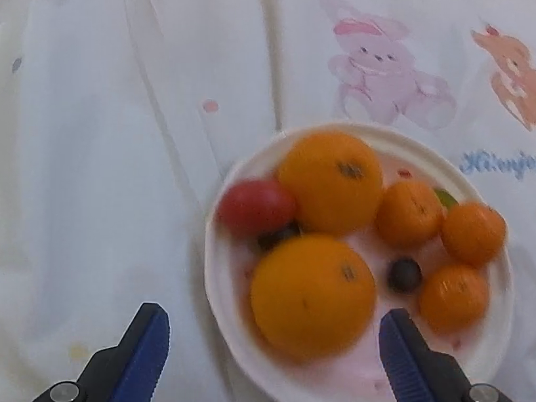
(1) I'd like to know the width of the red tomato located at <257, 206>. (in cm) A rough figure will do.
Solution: Approximately 3 cm.
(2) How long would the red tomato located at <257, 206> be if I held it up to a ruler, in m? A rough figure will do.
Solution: Around 0.04 m long.
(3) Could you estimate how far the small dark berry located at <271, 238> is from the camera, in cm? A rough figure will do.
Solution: It's about 22 cm away.
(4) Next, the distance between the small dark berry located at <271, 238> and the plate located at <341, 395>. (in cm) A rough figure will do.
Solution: They're about 9 cm apart.
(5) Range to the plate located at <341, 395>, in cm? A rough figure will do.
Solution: Roughly 20 cm from the viewpoint.
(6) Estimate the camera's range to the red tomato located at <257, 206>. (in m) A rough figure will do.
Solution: 0.21 m.
